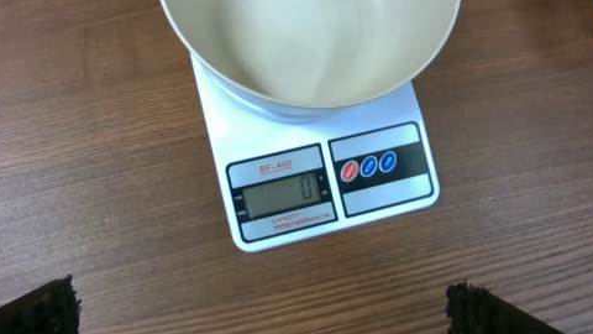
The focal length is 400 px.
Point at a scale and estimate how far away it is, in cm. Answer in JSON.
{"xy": [319, 176], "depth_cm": 27.8}
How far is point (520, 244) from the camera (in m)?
0.302
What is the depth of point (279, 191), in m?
0.275
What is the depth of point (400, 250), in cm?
29.4
